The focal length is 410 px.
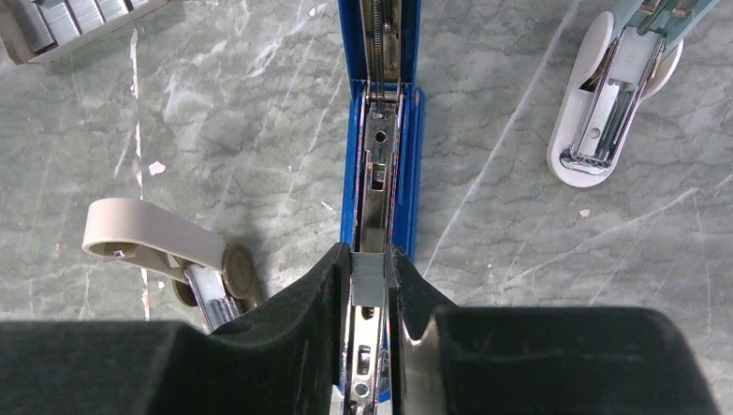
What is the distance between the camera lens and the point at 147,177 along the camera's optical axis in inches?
7.99

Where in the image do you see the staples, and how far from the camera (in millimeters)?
(369, 280), 158 millimeters

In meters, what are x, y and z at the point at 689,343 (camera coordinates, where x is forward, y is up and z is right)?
(0.181, -0.063, 0.150)

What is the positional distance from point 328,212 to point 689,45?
16.8 cm

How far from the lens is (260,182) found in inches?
7.68

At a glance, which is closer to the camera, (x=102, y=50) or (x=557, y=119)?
(x=557, y=119)

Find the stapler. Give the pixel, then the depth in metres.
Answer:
(380, 179), 0.159 metres

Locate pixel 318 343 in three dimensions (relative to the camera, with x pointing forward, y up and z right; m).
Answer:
(0.082, -0.027, -0.010)

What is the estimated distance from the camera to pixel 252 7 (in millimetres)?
180

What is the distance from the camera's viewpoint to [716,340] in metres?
0.179

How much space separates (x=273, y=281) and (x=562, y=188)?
143 mm

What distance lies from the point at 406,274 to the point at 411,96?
0.071 metres

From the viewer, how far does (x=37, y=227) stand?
0.713ft

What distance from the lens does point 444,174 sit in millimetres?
182

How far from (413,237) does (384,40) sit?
8.2cm

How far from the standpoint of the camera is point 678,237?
6.80 inches

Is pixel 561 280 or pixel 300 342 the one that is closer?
pixel 300 342

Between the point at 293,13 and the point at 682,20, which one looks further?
the point at 293,13

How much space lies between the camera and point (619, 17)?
138 mm
